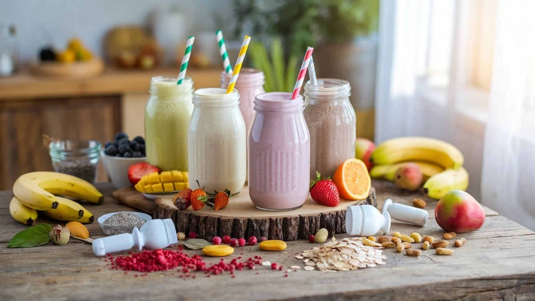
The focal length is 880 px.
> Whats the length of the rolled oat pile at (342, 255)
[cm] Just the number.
10.8
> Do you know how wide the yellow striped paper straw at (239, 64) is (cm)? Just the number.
0.7
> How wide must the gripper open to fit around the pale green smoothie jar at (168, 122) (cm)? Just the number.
6.2
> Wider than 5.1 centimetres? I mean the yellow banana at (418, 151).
no
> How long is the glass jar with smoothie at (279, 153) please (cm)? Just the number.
15.0
